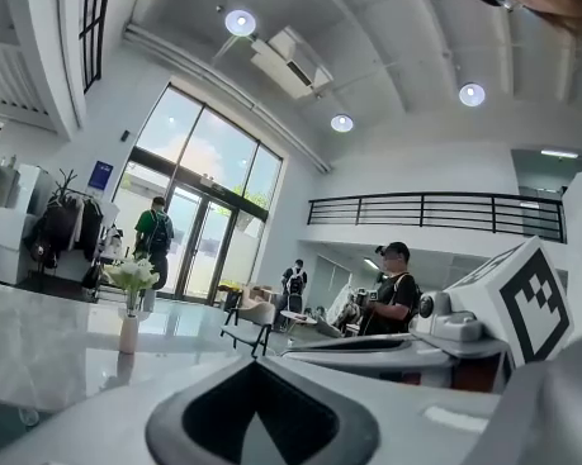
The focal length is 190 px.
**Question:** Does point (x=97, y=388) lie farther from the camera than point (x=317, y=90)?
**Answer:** no

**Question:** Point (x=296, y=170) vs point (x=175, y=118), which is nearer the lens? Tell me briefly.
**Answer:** From the camera's viewpoint, the closer of point (x=296, y=170) and point (x=175, y=118) is point (x=175, y=118).

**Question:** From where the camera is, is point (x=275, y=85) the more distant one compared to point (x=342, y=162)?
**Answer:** no

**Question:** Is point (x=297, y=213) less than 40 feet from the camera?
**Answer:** yes

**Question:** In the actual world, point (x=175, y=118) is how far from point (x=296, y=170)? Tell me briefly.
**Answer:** Measured point to point, point (x=175, y=118) and point (x=296, y=170) are 11.0 feet apart.

